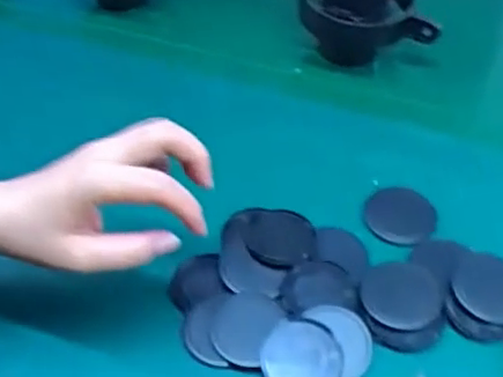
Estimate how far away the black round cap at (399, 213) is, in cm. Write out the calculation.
Edge pixels: (362, 217), (438, 217)
True span ≈ 5.4 cm
Span in pixels = 438 - 362 = 76 px
Focal length ≈ 720 px
Distance from the camera = focal length * true span / span in pixels = 720 * 5.4 / 76 = 51.2 cm
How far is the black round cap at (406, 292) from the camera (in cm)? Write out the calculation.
Edge pixels: (359, 297), (443, 297)
True span ≈ 5.4 cm
Span in pixels = 443 - 359 = 84 px
Distance from the camera = focal length * true span / span in pixels = 720 * 5.4 / 84 = 46.3 cm
